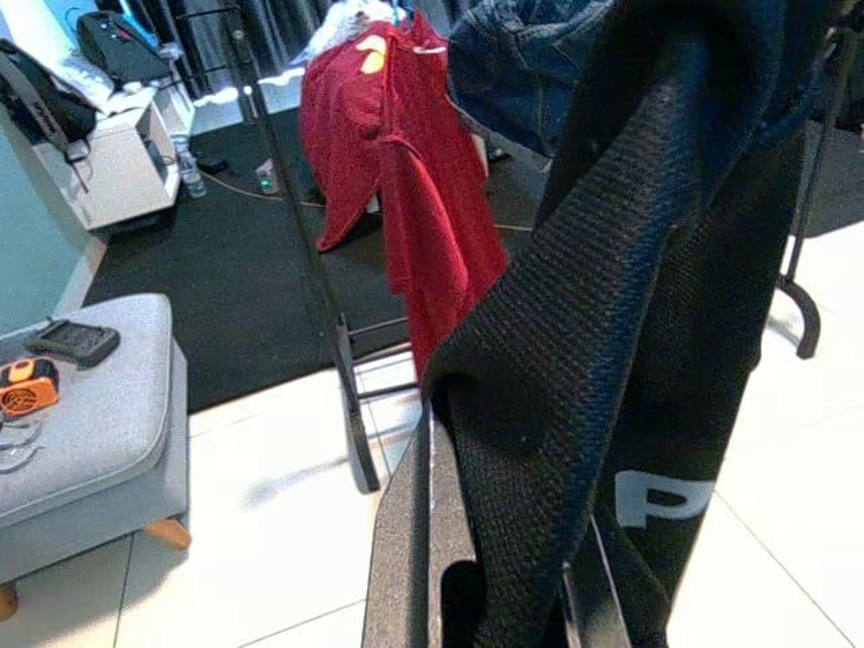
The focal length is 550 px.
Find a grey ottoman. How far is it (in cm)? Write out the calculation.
Position in the image: (105, 475)
Opposite edges: (33, 457), (187, 454)
Apparent span = √((187 - 33)² + (457 - 454)²) = 154 px
Real span ≈ 25.9 cm
Distance from the camera = focal length · real span / apparent span = 550 · 25.9 / 154 = 92.5 cm
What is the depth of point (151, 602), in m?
1.01
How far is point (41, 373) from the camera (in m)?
0.94
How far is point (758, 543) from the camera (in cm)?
94.8
